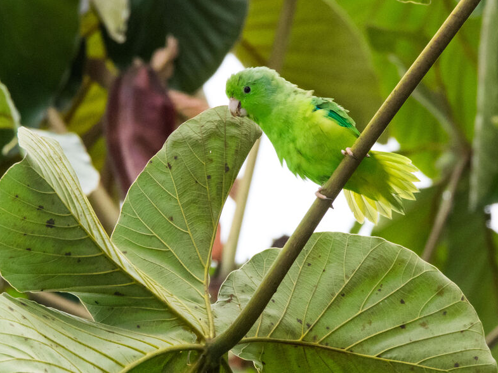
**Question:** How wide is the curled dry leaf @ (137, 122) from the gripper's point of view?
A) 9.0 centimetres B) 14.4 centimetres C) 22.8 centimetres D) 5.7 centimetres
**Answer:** D

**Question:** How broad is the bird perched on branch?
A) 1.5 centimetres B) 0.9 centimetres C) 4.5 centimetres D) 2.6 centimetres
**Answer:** C

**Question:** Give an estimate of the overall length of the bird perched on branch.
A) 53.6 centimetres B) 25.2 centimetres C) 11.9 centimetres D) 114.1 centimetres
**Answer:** C

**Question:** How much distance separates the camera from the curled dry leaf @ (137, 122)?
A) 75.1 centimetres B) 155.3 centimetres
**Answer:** A

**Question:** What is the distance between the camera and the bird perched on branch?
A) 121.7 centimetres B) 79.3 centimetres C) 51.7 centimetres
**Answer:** C

